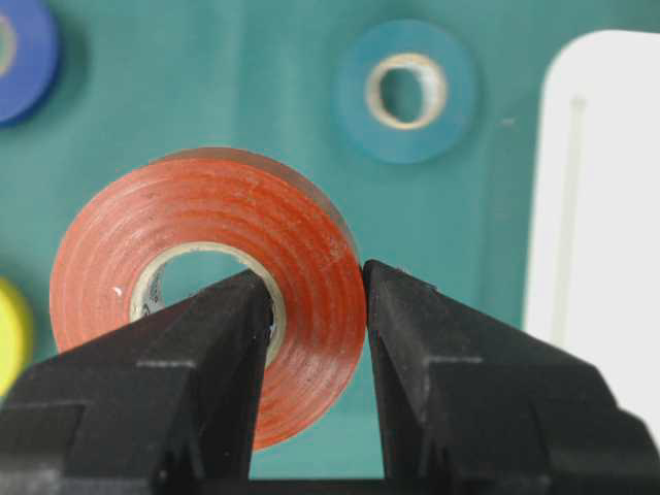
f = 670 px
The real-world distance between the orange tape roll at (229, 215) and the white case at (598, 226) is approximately 27.9 cm.
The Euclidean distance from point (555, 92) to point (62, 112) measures 23.6 cm.
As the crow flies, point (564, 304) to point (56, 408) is 32.7 cm.
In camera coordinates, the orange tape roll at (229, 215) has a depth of 13.9 cm.
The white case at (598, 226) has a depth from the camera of 36.2 cm.
